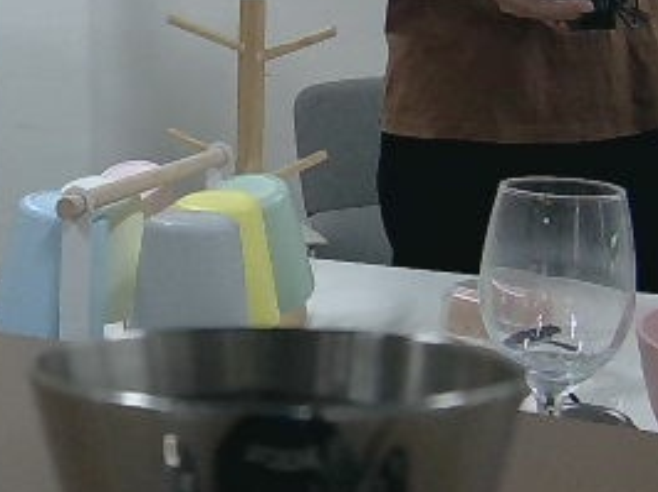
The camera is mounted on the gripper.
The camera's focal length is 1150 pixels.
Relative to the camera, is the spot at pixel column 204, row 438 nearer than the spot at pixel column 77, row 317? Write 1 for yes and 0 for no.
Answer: 1
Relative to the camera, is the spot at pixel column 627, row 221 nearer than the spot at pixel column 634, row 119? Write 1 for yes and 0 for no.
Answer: 1
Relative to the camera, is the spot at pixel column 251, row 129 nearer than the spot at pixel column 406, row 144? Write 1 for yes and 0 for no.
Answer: 1
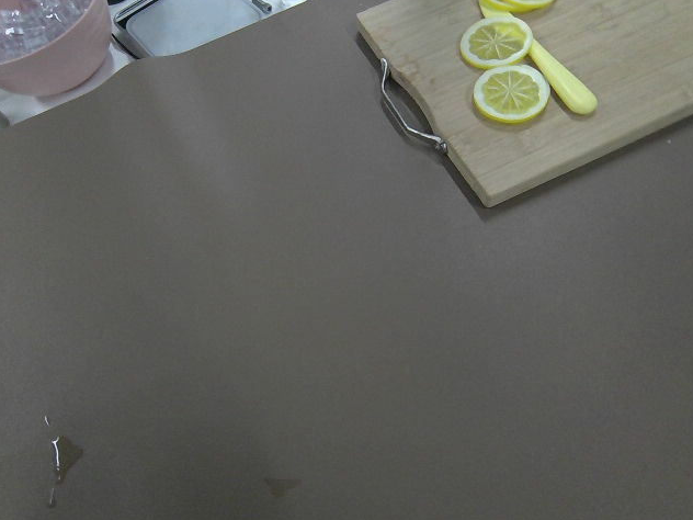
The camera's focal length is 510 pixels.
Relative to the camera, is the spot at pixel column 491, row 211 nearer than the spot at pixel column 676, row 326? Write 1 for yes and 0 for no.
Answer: 0
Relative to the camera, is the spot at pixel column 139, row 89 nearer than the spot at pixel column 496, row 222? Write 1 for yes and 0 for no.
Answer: 0
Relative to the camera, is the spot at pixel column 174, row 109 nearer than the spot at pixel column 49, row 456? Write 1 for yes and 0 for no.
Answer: 0
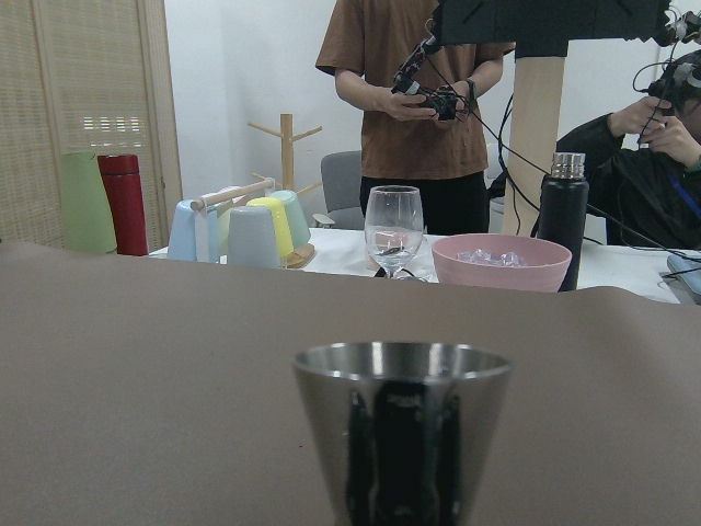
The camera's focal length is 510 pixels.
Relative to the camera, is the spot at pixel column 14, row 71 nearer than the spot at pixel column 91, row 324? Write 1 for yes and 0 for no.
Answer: 0
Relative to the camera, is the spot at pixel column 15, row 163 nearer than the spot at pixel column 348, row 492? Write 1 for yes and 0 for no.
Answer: 0
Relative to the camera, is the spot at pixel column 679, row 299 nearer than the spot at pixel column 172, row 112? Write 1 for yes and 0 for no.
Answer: 1
